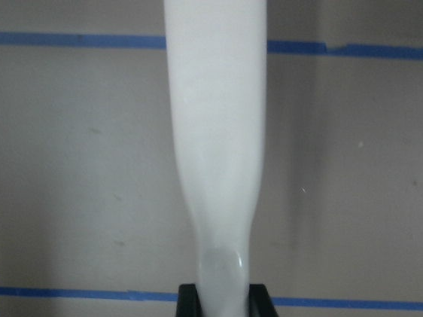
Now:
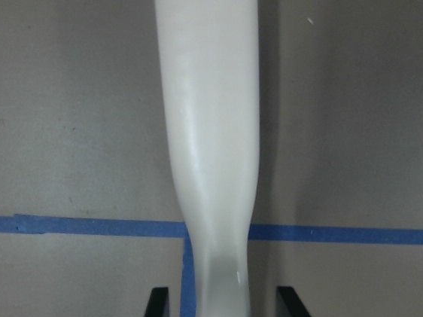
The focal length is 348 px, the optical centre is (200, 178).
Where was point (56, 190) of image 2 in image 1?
[151, 279]
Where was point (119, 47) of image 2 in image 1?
hidden
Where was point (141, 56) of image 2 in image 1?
hidden
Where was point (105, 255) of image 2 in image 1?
hidden
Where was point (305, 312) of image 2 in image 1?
on the gripper
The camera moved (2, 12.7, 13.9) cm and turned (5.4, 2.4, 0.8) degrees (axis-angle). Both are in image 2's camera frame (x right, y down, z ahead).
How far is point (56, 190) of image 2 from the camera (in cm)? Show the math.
Match in image 1: (151, 279)
Lens distortion: small
Corrected for the turn = (151, 279) rotated by (-5.4, -2.4, -0.8) degrees = (136, 317)
Disparity in y = 317 − 190 = 127 px
Pixels from centre = 317 − 178 = 139 px
Depth = (focal length × move down − pixels from centre × move ahead) ÷ disparity = (348 × 12.7 − 139 × 13.9) ÷ 127 = (4419.6 − 1932.1) ÷ 127 = 2487.5 ÷ 127 = 19.6 cm
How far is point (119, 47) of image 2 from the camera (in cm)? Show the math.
Match in image 1: hidden, so can't triangulate
Depth by eye ≈ 18.1 cm
